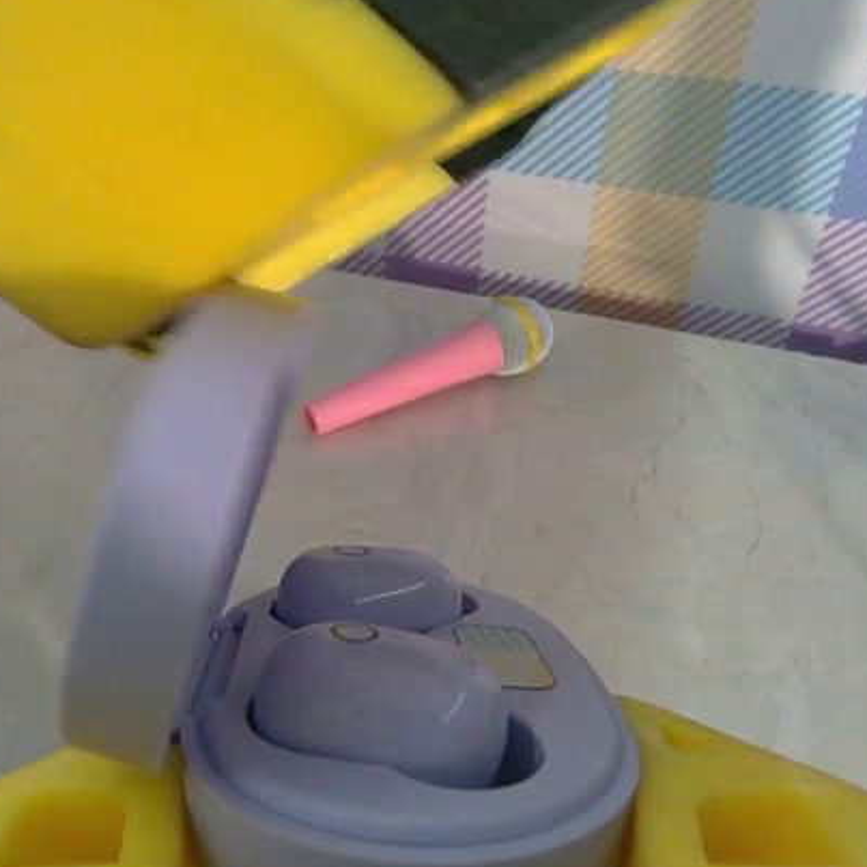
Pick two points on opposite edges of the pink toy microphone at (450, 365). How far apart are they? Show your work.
Actual span ≈ 17.1 cm
Edge pixels: (316, 433), (549, 316)
Span in the image = √((549 − 316)² + (433 − 316)²) = 261 px
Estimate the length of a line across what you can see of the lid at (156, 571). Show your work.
Actual span ≈ 3.3 cm
Edge pixels: (97, 751), (248, 299)
Span in the image = √((248 − 97)² + (751 − 299)²) = 477 px
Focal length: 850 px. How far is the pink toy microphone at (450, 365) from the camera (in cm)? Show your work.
Distance from the camera = focal length × actual span / span in the image = 850 × 17.1 / 261 = 55.7 cm
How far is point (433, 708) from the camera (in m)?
0.063
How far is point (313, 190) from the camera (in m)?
0.054
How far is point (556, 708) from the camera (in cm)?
7.2
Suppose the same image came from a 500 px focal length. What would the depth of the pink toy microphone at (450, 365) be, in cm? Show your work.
Distance from the camera = focal length × actual span / span in the image = 500 × 17.1 / 261 = 32.8 cm
